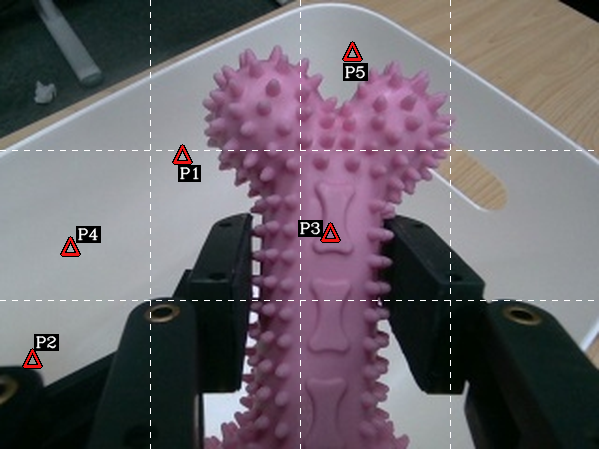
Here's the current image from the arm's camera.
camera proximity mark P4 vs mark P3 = mark P3
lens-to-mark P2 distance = 220 millimetres
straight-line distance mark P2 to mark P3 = 220 millimetres
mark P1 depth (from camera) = 213 millimetres
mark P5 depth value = 215 millimetres
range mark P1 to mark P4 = 75 millimetres
